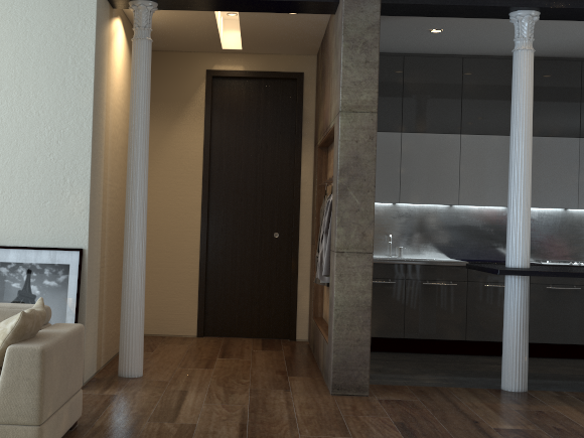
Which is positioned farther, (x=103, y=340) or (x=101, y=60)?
(x=103, y=340)

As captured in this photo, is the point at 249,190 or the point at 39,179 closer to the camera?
the point at 39,179

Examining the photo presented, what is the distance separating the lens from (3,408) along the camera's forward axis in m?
4.16

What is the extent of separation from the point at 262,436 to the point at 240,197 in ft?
15.1

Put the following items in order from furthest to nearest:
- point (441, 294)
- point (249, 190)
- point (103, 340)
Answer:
point (249, 190), point (441, 294), point (103, 340)

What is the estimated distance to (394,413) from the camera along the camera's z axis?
19.3ft

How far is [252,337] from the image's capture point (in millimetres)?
9477

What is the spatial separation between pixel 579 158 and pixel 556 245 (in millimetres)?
962

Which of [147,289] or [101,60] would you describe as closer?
[101,60]

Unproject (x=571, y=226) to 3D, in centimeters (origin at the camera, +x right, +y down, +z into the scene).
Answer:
(293, 7, 959)

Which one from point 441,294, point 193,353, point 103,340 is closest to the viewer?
point 103,340

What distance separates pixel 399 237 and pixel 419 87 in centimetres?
158

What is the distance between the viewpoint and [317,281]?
8.18m

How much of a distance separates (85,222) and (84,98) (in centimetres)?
90

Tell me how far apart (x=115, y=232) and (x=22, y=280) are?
1366 millimetres

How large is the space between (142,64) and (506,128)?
13.5 ft

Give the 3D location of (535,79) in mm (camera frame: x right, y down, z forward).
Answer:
(2459, -1421, 9213)

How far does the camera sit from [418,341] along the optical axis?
875 cm

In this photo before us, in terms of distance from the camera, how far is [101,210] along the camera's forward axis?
269 inches

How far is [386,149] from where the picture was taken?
30.0ft

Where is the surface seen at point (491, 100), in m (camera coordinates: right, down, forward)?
(2.02, -1.21, 9.20)

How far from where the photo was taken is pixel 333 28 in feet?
23.7

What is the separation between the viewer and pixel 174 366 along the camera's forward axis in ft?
24.3
